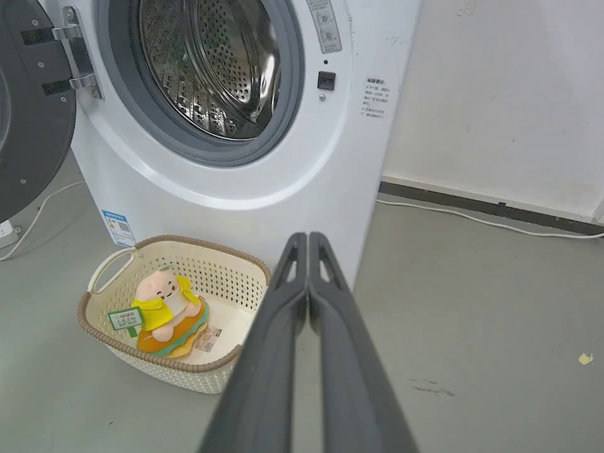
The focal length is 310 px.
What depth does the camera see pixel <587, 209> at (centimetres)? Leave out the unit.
89.1
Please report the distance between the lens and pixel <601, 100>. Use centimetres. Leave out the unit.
72.6
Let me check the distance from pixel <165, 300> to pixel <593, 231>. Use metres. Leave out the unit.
1.185
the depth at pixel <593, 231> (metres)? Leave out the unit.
0.908
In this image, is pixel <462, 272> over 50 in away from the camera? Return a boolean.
False
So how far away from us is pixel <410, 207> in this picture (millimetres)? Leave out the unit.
1014
